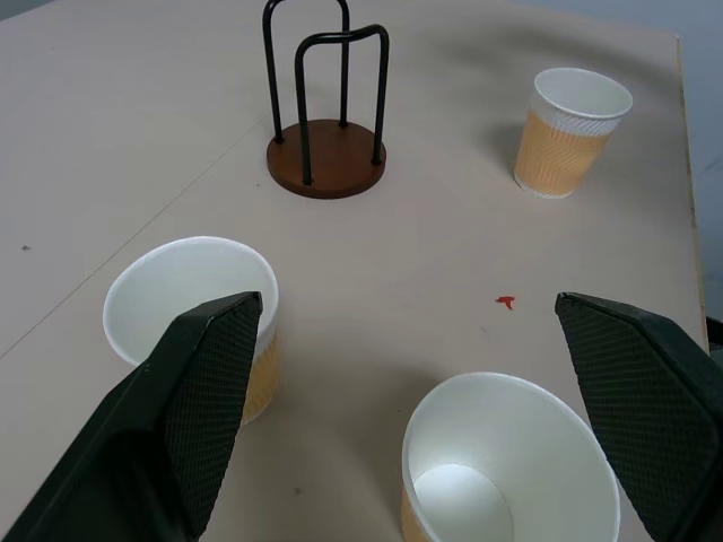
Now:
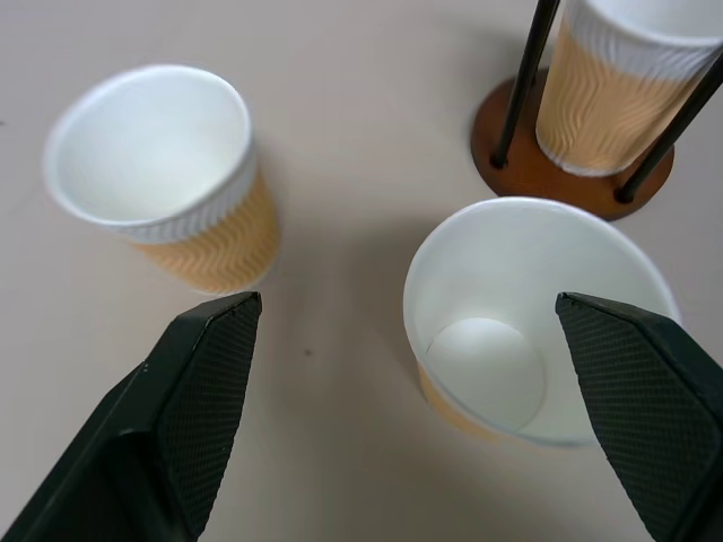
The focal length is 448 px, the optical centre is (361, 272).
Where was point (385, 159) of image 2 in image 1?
[374, 312]
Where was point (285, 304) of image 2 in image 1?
[278, 440]
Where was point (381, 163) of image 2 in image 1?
[370, 314]
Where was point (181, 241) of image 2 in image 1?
hidden
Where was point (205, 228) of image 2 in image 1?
hidden
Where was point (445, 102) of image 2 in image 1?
[426, 265]
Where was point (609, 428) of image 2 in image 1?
on the gripper
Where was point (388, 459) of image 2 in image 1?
out of view
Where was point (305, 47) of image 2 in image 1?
[310, 209]
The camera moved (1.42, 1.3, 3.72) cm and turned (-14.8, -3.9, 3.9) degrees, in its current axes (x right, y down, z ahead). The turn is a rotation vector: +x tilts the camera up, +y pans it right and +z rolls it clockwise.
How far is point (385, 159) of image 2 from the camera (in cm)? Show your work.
Match in image 1: (374, 312)
Lens distortion: small
With the camera's turn undone = (374, 312) rotated by (14.8, 3.9, -3.9) degrees = (404, 193)
Disparity in y = 193 - 159 = 34 px
Pixels from centre = 193 - 272 = -79 px
Depth = (focal length * move down - pixels from centre * move ahead) / disparity = (448 * 1.3 - (-79) * 3.72) / 34 = (582.4 - (-293.88)) / 34 = 876.28 / 34 = 25.8 cm
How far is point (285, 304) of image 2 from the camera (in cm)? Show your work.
Match in image 1: (278, 440)
Lens distortion: small
With the camera's turn undone = (278, 440) rotated by (14.8, 3.9, -3.9) degrees = (320, 320)
Disparity in x = 320 - 285 = 35 px
Pixels from centre = 320 - 361 = -41 px
Depth = (focal length * move right - pixels from centre * move ahead) / disparity = (448 * 1.42 - (-41) * 3.72) / 35 = (636.16 - (-152.52)) / 35 = 788.68 / 35 = 22.5 cm
